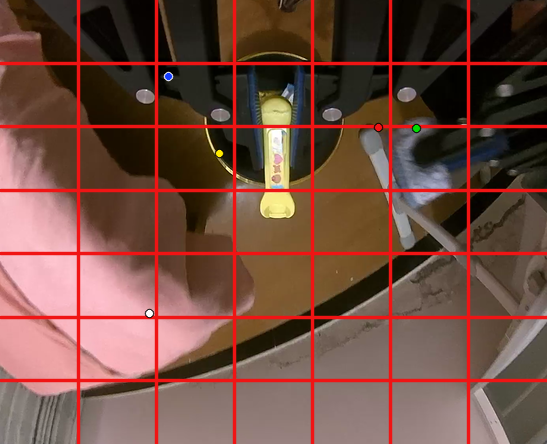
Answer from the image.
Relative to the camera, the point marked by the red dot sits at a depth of 64.6 centimetres.
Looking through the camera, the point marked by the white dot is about 29.7 centimetres away.
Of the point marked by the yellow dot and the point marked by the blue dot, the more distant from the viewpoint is the point marked by the yellow dot.
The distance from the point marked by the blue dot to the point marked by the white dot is 32.8 centimetres.
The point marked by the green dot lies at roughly 11.1 centimetres from the camera.
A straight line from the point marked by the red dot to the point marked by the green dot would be 63.1 centimetres long.
